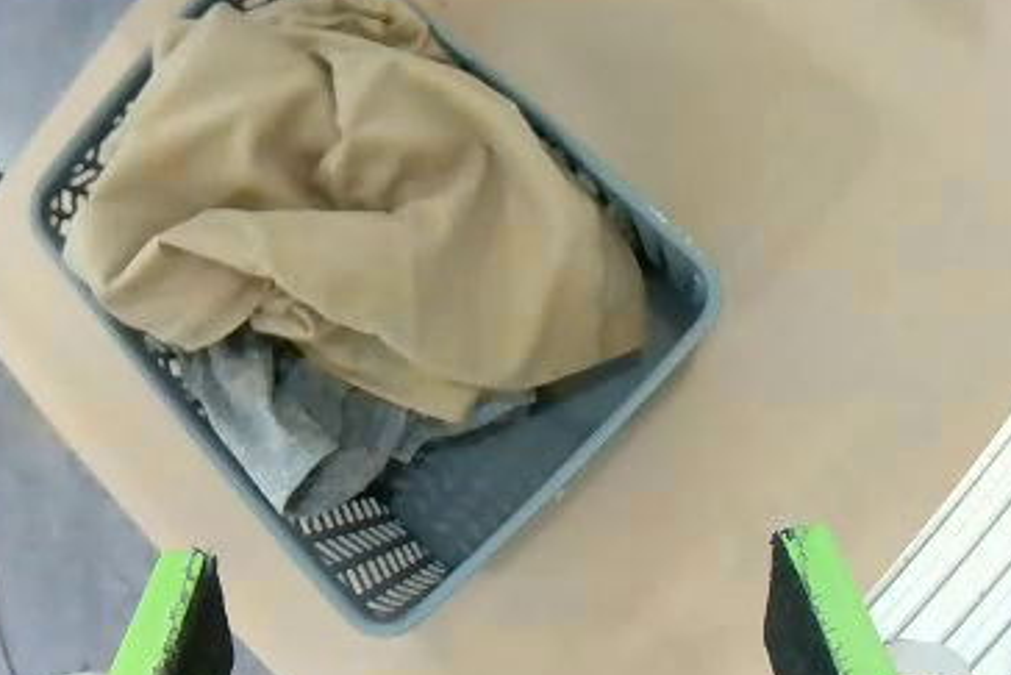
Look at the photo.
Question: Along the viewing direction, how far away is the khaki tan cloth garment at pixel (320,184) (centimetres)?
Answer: 44 cm from the camera.

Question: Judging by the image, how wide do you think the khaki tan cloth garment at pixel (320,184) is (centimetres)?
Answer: 24 cm or so.

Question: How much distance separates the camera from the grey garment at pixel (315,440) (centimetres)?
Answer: The camera is 45 cm from the grey garment at pixel (315,440).

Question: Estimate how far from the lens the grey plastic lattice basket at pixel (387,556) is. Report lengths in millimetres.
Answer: The grey plastic lattice basket at pixel (387,556) sits about 495 mm away.

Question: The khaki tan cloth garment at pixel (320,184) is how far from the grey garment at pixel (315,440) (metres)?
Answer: Around 0.12 m.

